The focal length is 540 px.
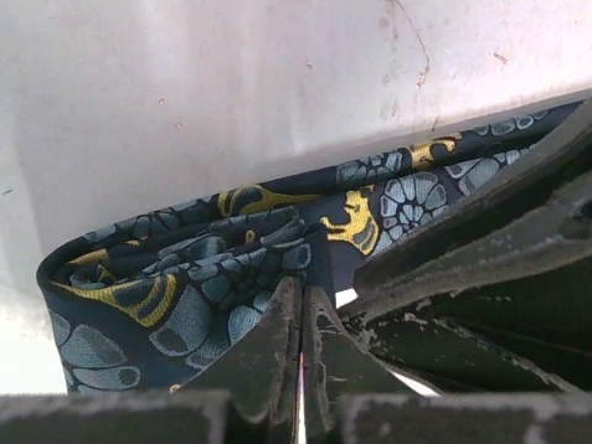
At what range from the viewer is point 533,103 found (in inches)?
8.44

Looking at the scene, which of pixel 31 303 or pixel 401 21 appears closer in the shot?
pixel 31 303

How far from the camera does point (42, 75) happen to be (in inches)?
5.64

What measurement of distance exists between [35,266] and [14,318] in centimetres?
1.7

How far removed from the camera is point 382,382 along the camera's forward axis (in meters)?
0.082

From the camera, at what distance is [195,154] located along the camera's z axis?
165 millimetres

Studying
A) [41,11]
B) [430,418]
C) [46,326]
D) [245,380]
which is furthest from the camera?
[46,326]

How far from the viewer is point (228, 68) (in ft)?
0.533

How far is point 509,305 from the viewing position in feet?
0.350

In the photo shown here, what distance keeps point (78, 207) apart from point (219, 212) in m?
0.041

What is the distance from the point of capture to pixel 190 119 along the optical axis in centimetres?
16.2

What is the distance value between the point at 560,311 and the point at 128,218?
0.120 m

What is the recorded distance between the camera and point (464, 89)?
199 mm

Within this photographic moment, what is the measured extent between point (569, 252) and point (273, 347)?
0.053m

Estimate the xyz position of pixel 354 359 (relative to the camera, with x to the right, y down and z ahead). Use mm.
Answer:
(10, 24, 91)

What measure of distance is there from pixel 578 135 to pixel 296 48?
0.093 m

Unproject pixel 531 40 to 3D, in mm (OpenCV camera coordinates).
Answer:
(92, -71, 205)

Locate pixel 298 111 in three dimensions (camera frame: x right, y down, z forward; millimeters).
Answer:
(1, -36, 175)

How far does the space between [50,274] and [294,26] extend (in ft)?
0.334

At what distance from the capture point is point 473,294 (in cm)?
11.0

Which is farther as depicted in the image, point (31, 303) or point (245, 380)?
point (31, 303)

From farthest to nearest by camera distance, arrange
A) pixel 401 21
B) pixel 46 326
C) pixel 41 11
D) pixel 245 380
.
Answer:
pixel 401 21 → pixel 46 326 → pixel 41 11 → pixel 245 380
